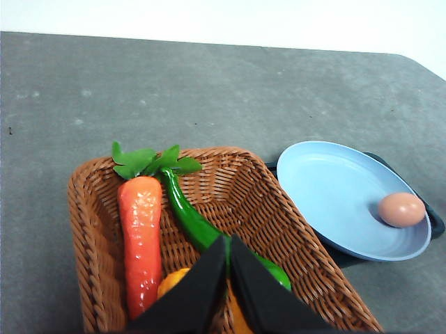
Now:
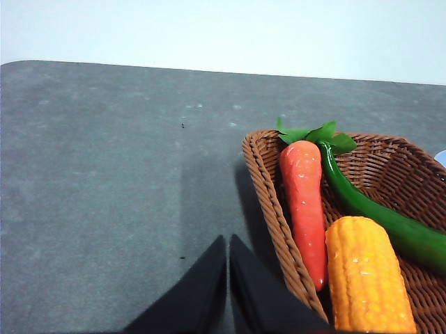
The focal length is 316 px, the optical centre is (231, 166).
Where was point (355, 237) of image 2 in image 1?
hidden
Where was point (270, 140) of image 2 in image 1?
[106, 171]
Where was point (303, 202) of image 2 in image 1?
[137, 257]
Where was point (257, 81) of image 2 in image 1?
[115, 50]
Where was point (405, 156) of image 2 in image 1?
[249, 169]
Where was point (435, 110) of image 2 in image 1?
[295, 84]
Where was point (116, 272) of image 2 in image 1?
out of view
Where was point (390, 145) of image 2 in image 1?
[236, 158]
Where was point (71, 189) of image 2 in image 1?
out of view
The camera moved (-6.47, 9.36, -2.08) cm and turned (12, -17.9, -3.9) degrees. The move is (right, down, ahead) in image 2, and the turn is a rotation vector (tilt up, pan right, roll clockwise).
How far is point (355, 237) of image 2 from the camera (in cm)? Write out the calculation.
Same point in image 1: hidden, so can't triangulate
Depth by eye ≈ 22.4 cm
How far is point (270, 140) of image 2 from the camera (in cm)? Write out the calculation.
Same point in image 1: (106, 171)
Lens distortion: small
Without the rotation = (106, 171) rotated by (-12, 17.9, 3.9) degrees = (207, 231)
Shift in y = 231 - 140 = 91 px
Pixels from centre = 231 - 166 = 65 px
Depth = (focal length × move down - pixels from centre × move ahead) / shift = (316 × 9.36 - 65 × (-2.08)) / 91 = (2957.76 - (-135.2)) / 91 = 3092.96 / 91 = 34.0 cm
